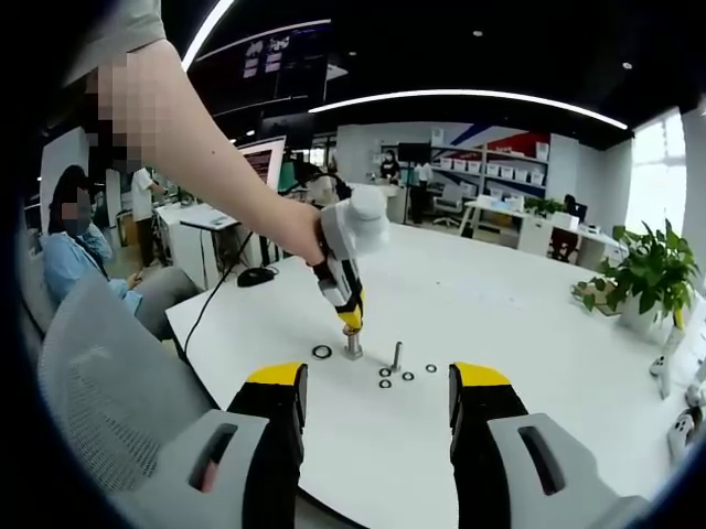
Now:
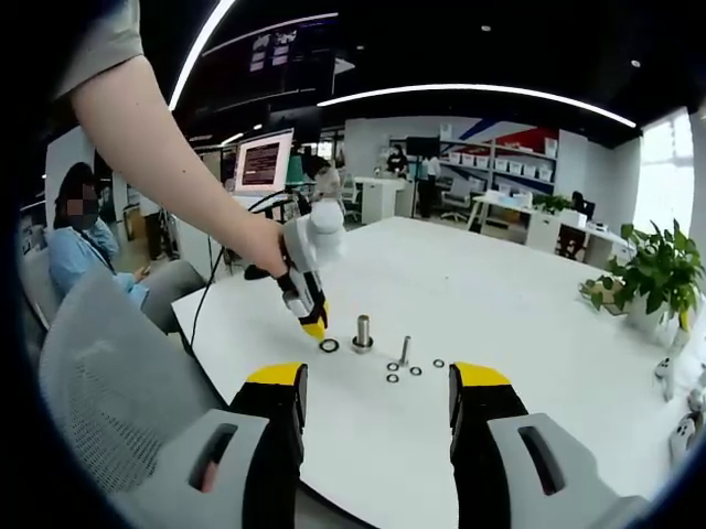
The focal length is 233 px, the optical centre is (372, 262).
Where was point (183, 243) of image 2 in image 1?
[176, 249]
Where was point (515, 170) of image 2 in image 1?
[507, 174]
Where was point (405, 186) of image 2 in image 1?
[397, 192]
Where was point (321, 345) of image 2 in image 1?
[314, 351]
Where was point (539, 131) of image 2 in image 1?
[531, 135]
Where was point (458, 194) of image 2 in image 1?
[450, 199]
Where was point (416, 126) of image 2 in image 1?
[408, 131]
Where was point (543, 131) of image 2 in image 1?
[534, 135]
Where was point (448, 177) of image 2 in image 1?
[440, 183]
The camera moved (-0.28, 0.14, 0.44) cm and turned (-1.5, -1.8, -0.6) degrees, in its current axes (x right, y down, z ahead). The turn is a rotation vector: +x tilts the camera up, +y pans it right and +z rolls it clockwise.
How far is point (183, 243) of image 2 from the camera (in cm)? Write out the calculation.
Match in image 1: (176, 249)
Lens distortion: too large to triangulate
Depth: about 149.4 cm
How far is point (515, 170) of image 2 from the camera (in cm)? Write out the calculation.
Match in image 1: (507, 174)
Lens distortion: too large to triangulate
Depth: about 418.2 cm
